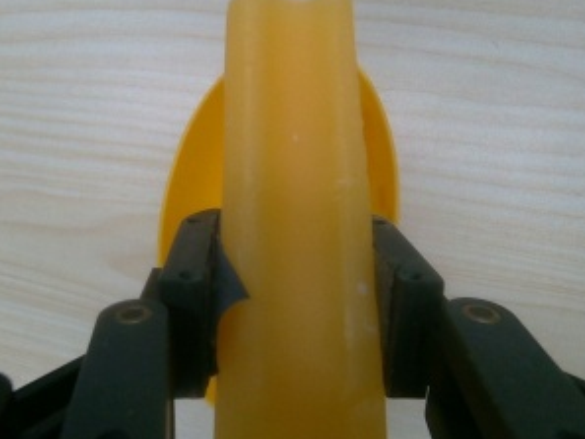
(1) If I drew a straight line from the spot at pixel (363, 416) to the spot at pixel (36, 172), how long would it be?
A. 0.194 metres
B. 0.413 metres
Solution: A. 0.194 metres
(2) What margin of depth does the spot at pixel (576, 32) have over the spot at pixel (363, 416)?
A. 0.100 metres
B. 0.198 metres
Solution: A. 0.100 metres
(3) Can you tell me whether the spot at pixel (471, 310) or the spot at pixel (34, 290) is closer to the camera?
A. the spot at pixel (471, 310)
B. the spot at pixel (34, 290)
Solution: A. the spot at pixel (471, 310)
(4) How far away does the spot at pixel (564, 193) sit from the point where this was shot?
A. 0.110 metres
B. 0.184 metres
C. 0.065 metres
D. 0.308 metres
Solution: B. 0.184 metres
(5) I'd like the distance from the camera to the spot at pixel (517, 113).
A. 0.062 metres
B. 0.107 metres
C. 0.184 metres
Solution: C. 0.184 metres
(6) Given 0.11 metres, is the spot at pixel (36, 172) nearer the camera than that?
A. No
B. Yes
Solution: A. No
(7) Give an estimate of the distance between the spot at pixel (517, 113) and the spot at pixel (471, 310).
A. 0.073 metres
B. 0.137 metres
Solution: B. 0.137 metres
